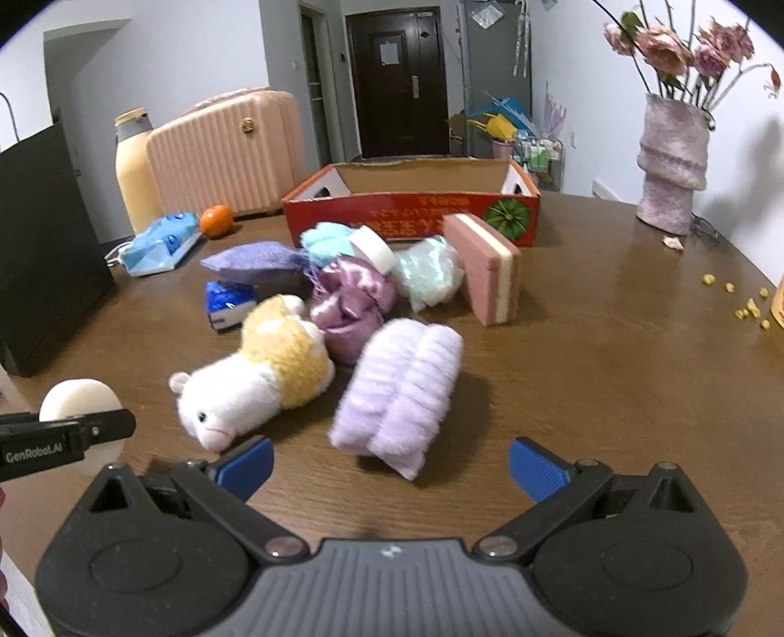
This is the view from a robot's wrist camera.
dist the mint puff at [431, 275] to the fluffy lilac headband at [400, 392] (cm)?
about 14.9 cm
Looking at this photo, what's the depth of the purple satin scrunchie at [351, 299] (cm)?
about 27.1 cm
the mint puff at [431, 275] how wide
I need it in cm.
about 5.9 cm
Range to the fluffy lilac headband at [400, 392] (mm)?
about 196 mm
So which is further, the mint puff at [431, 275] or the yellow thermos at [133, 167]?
the yellow thermos
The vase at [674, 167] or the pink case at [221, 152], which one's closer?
the vase
